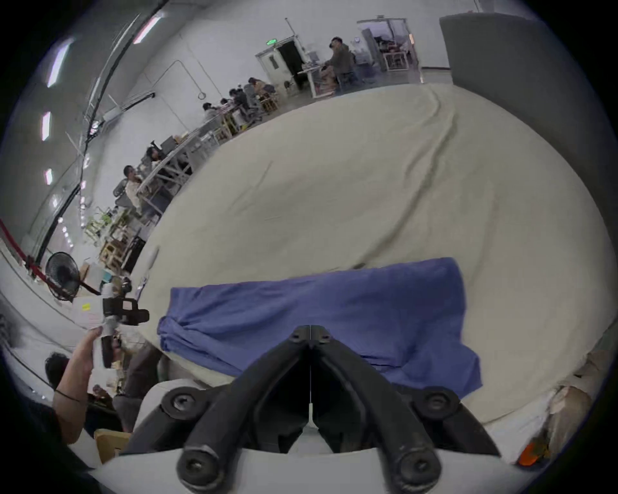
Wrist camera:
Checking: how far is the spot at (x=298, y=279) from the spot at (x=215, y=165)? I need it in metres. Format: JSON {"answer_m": 1.011}
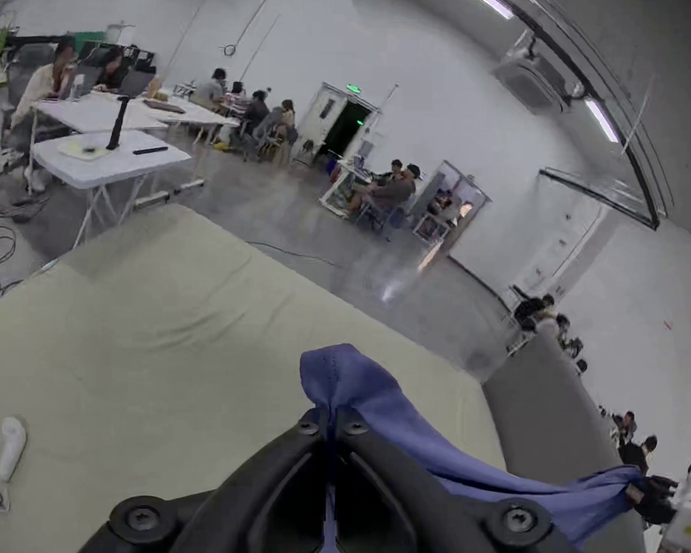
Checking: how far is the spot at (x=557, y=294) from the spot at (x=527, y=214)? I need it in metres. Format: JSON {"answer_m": 2.415}
